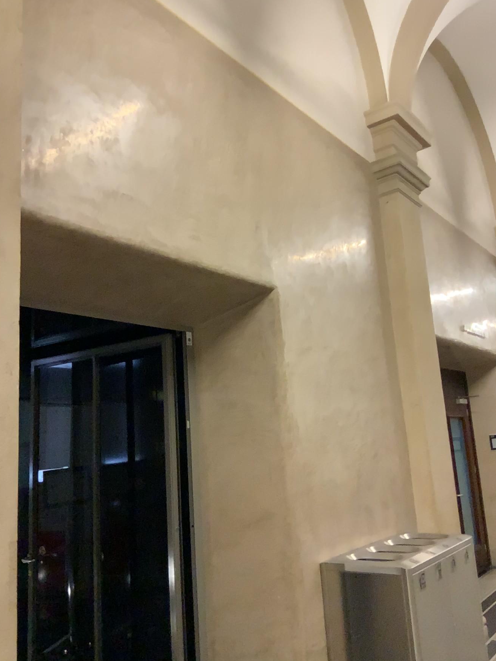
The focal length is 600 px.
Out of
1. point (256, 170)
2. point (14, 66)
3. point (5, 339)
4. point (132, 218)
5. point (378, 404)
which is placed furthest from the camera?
point (378, 404)

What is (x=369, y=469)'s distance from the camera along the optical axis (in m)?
4.53

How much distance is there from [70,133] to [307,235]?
206 cm

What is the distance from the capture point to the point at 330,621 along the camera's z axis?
11.5 ft

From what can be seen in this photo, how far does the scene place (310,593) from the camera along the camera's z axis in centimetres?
349

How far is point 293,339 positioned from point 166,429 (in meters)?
1.02

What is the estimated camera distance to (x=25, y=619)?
164 inches

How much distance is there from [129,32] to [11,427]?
2.20 m

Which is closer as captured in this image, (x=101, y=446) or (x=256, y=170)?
(x=256, y=170)

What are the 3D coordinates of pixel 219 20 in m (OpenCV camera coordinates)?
(-0.18, -2.01, 3.86)

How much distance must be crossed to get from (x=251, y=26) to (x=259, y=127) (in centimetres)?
78

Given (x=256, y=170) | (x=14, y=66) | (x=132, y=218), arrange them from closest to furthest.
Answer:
(x=14, y=66), (x=132, y=218), (x=256, y=170)

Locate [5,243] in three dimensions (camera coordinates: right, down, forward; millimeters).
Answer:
(-861, -309, 2119)

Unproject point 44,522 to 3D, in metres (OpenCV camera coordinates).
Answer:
(-1.52, 1.44, 4.47)

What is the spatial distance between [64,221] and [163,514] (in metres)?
2.08

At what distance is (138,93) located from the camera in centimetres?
311

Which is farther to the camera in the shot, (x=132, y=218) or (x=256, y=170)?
(x=256, y=170)

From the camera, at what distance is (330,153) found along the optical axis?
16.1ft

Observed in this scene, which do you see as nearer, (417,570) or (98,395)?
(417,570)

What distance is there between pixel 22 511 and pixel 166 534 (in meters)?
1.32

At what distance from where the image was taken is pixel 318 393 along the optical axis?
4.07 meters

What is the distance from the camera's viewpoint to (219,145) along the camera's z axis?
3647 millimetres

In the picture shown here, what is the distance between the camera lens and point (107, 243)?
9.20 ft
